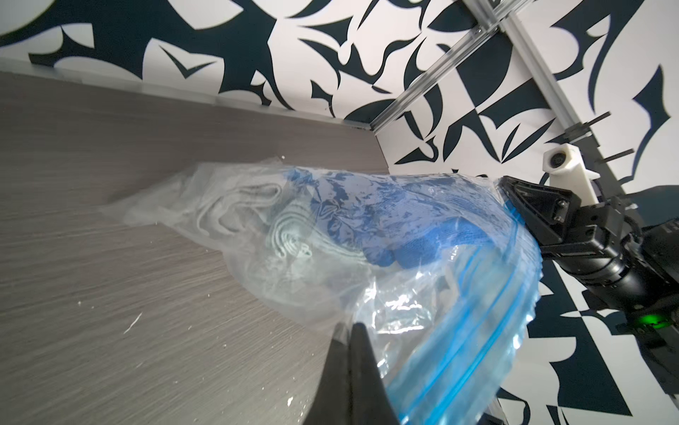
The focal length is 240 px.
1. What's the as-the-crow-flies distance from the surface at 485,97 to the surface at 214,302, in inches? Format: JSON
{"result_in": 29.9}
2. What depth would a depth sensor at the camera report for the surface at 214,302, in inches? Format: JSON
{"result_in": 13.9}
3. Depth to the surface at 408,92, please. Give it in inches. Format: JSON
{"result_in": 30.6}
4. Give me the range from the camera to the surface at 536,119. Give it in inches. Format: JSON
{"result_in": 22.5}
